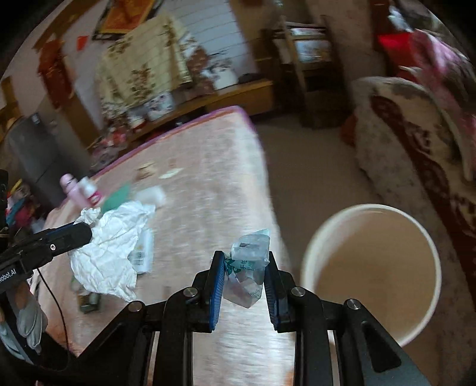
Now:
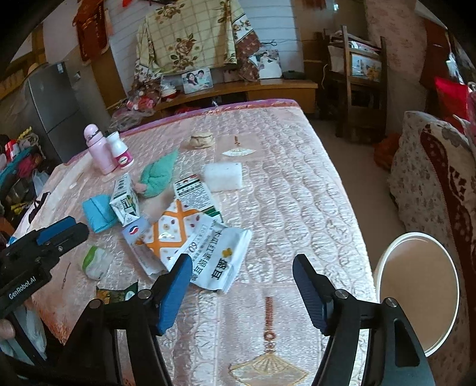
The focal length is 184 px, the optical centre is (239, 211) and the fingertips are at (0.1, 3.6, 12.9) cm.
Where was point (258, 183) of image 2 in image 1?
[178, 197]
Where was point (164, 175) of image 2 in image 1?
[115, 207]
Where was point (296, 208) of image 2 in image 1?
[201, 212]
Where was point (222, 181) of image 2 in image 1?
[147, 203]
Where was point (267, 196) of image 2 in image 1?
[182, 206]
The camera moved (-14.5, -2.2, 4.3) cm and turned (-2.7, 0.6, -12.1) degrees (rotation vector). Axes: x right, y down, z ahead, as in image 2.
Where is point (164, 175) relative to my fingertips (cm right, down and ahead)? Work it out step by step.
Same point in image 1: (115, 207)
Lens distortion: too large to triangulate
Estimated depth ≈ 31.0 cm
Right of the camera ≈ -13.7 cm
Down from the camera ≈ -6.6 cm
Offset = (right, down, depth) - fingertips = (-13.7, -6.6, 31.0) - (0.1, 3.6, 12.9) = (-13.8, -10.2, 18.1) cm
Would closing now pinch that exact spot? no
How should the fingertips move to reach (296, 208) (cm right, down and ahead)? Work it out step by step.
Same point in image 1: (201, 212)
Lens distortion: small
With the camera's turn undone = (201, 212) rotated by (2.7, -0.6, 12.1) degrees = (200, 195)
Disparity in x = 200 - 296 = -96 px
Pixels from centre = 200 - 239 = -39 px
Depth = (focal length × move right - pixels from centre × move ahead) / disparity = (184 × (-14.5) - (-39) × 4.3) / (-96) = (-2668 - (-167.7)) / (-96) = -2500.3 / (-96) = 26.0 cm
Right of the camera ≈ 8.4 cm
Down from the camera ≈ -0.4 cm
Offset = (right, down, depth) - fingertips = (8.4, -0.4, 26.0) - (0.1, 3.6, 12.9) = (8.3, -4.0, 13.1) cm
Would closing now pinch that exact spot? no
